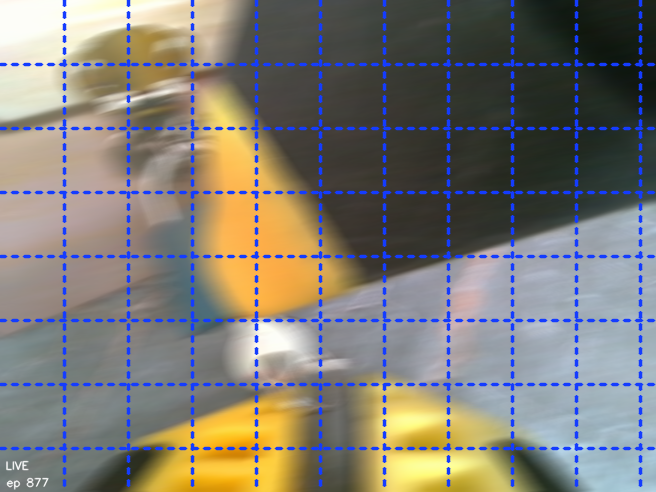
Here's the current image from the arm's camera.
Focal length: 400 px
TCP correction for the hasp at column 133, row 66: left by 37 mm; up by 70 mm
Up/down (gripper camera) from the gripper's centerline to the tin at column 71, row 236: up
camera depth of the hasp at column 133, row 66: 76 mm
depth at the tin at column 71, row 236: 100 mm
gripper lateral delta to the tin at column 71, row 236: left by 65 mm
